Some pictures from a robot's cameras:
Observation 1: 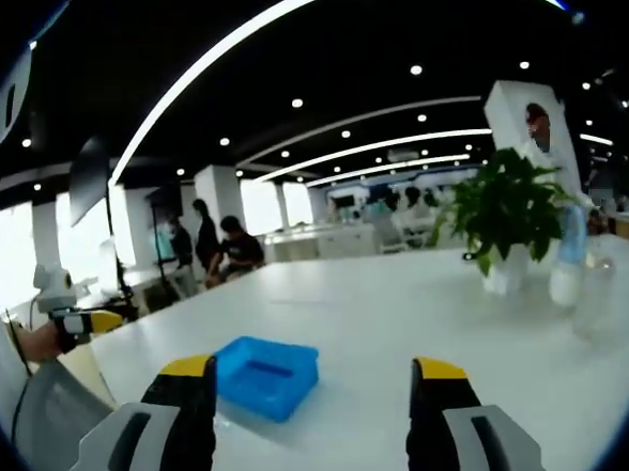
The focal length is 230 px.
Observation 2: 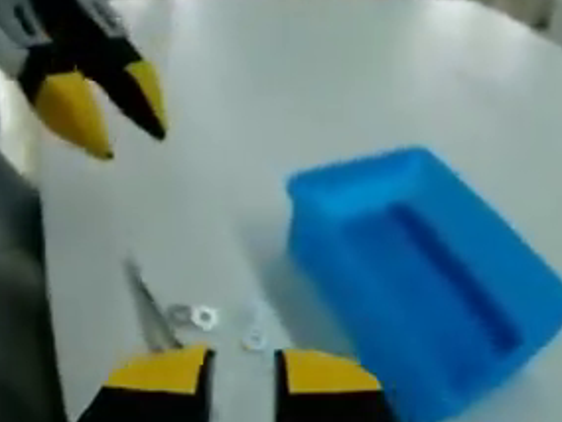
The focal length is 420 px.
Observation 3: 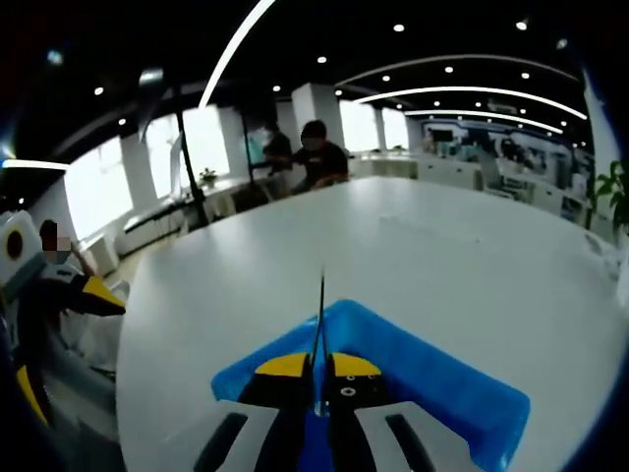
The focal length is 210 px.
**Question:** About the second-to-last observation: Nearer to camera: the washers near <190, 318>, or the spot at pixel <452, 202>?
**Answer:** the washers near <190, 318>

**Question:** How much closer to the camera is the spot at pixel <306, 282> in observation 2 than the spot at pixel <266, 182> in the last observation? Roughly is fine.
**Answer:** 1.8 m

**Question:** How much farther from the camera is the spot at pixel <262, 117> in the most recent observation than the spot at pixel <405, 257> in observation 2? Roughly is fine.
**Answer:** 1.2 m

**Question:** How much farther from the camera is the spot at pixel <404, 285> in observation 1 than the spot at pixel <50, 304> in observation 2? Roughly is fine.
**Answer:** 0.4 m

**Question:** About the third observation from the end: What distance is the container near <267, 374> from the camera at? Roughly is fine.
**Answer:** 0.3 m

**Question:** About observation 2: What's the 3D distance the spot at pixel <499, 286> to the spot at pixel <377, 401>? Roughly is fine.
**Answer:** 0.2 m

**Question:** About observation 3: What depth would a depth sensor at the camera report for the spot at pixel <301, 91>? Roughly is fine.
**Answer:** 3.0 m

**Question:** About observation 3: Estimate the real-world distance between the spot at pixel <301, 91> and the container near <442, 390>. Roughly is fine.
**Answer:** 4.3 m

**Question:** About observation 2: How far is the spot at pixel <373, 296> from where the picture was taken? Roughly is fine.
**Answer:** 0.2 m

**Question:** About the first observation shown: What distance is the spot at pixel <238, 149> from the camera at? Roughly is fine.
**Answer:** 3.7 m

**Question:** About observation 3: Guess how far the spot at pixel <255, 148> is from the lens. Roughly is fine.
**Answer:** 1.7 m

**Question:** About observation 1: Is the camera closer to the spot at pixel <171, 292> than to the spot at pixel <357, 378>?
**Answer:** no

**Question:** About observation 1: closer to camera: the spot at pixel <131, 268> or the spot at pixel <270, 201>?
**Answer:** the spot at pixel <131, 268>

